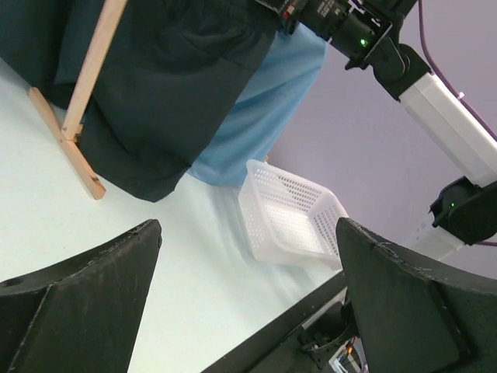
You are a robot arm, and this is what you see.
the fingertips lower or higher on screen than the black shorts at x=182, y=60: Lower.
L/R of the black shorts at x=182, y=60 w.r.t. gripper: Left.
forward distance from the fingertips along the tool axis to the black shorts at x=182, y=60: 37 centimeters.
